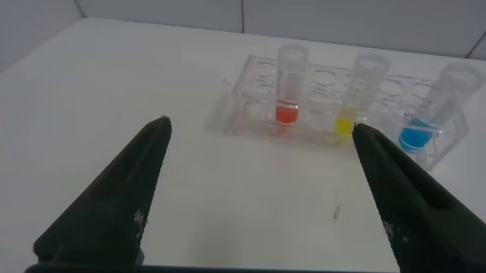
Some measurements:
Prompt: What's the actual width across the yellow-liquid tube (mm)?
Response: 28

